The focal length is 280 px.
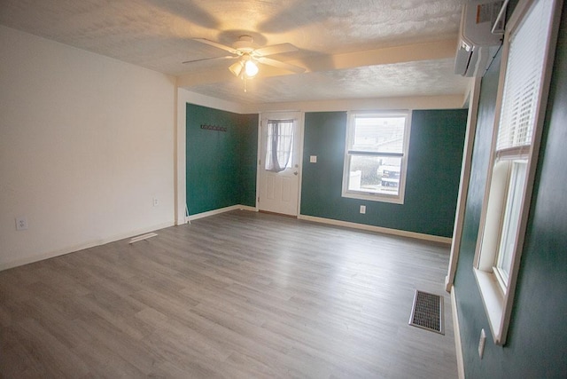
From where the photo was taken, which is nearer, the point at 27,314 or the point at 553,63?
the point at 553,63

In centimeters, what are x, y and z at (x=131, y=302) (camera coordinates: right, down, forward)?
(-126, 93, 232)

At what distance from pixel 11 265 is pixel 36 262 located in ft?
0.63

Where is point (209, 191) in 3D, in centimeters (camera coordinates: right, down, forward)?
(-141, 3, 535)

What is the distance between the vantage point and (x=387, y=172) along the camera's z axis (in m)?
4.70

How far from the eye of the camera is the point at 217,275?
288 centimetres

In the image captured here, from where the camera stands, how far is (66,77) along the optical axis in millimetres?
3100

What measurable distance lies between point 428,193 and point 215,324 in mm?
3732

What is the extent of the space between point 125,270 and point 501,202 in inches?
128

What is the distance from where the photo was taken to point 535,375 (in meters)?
0.75

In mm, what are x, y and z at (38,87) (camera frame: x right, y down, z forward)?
(-2534, -1054, 2895)

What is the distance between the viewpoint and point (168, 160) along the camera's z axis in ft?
14.5

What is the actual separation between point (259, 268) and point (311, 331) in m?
1.16

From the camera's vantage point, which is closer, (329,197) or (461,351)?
(461,351)

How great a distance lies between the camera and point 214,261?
10.6ft

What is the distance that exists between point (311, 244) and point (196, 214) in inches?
90.0

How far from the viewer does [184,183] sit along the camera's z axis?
15.5ft

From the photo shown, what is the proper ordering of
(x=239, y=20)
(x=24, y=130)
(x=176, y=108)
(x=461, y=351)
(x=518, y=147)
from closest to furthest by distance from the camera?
(x=518, y=147)
(x=461, y=351)
(x=239, y=20)
(x=24, y=130)
(x=176, y=108)

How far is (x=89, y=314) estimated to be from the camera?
213 centimetres

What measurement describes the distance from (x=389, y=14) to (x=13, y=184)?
149 inches

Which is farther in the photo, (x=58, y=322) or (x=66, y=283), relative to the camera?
(x=66, y=283)

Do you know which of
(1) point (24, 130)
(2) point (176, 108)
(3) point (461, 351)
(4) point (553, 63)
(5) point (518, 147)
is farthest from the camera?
(2) point (176, 108)

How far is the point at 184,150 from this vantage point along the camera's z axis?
4.64 metres
